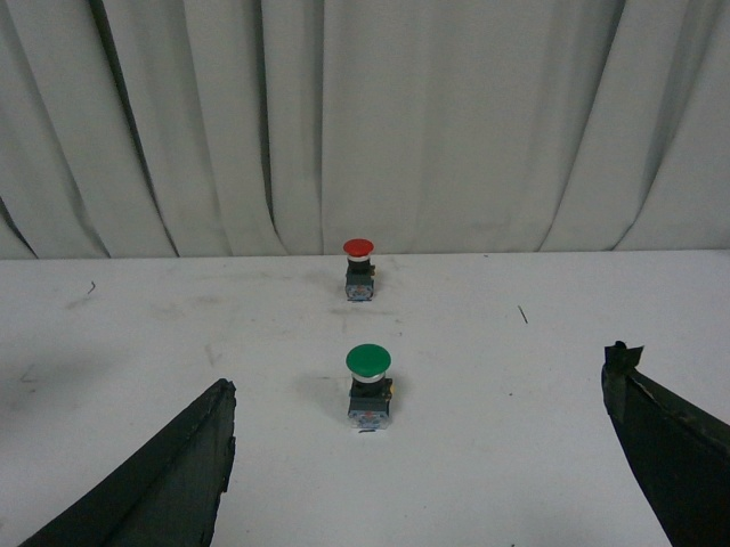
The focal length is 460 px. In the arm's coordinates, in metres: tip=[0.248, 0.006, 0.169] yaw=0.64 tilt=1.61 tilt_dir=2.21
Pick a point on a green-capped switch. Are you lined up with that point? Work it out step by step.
Green-capped switch: at (366, 384)
Spot straight below the gripper: below the image
Error right in the image ≈ -0.013 m
Error up in the image ≈ 0.223 m
Image right, in the arm's axes = (cos(yaw), sin(yaw)) = (cos(0.64), sin(0.64)) = (0.802, 0.597)
Image up, in the arm's axes = (-sin(yaw), cos(yaw)) = (-0.597, 0.802)
Move = error right × image right + error up × image up = -0.013 × (0.802, 0.597) + 0.223 × (-0.597, 0.802) = (-0.144, 0.171) m
Goal = tip + move = (0.248, 0.006) + (-0.144, 0.171) = (0.104, 0.177) m
Length of the move = √((-0.144)² + 0.171²) = 0.224 m
Lined up (within 0.02 m)? 0.224 ≥ 0.02, so no
